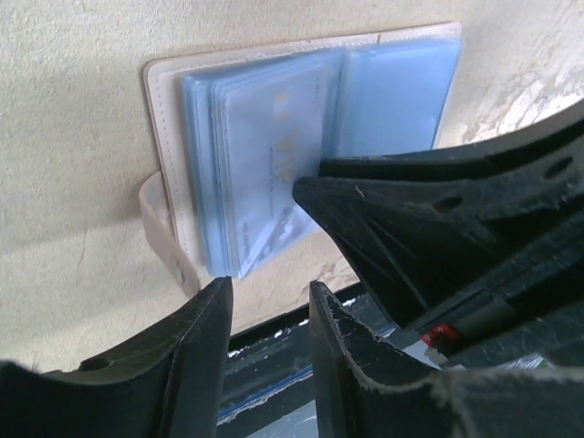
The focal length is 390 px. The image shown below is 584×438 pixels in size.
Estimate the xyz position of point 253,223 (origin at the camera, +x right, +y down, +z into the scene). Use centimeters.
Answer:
(-1.8, 0.2, 18.0)

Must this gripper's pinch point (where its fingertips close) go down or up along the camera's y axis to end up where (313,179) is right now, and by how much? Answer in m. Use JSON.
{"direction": "up", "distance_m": 0.043}

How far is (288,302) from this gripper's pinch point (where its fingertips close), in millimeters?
113

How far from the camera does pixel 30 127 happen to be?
124 mm

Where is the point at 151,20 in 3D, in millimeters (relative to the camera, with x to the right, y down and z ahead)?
(-46, -64, 126)

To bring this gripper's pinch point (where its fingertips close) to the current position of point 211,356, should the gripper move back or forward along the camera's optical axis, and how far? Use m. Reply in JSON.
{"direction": "back", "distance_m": 0.042}

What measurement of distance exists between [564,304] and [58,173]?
0.532ft

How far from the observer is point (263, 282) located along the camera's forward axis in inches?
9.10

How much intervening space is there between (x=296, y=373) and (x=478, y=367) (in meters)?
0.19

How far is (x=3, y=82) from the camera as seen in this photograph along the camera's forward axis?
0.375 feet

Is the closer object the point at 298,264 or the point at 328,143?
the point at 328,143

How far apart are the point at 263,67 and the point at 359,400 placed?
0.13 metres

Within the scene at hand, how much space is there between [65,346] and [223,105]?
134 mm

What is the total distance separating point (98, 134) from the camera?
0.14 metres

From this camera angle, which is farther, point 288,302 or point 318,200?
point 288,302

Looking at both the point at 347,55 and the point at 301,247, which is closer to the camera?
the point at 347,55

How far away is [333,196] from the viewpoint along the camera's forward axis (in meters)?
0.17

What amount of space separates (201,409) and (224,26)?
0.405 feet

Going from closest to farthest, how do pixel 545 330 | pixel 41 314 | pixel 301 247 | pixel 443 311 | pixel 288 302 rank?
1. pixel 545 330
2. pixel 443 311
3. pixel 41 314
4. pixel 301 247
5. pixel 288 302

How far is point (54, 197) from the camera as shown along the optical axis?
0.14 meters

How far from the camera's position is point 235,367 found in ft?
0.85

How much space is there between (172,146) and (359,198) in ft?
0.25

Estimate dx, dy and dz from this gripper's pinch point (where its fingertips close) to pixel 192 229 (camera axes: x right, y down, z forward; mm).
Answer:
(-36, -21, 26)

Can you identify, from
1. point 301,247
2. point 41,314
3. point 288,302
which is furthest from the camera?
point 288,302

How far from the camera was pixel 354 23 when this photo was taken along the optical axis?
6.60 inches

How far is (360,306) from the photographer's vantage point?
30.5cm

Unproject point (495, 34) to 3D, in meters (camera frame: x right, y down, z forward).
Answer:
(0.115, -0.104, 0.220)
